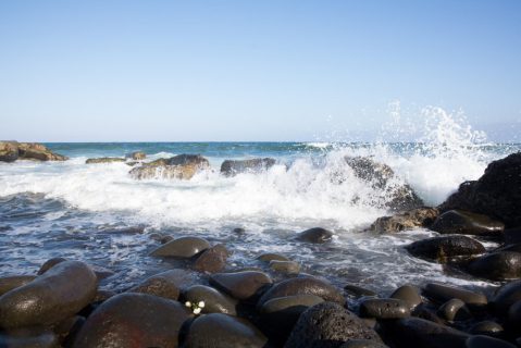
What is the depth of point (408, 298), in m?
3.99
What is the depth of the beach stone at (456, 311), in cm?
373.2
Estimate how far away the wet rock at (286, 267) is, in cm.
498.4
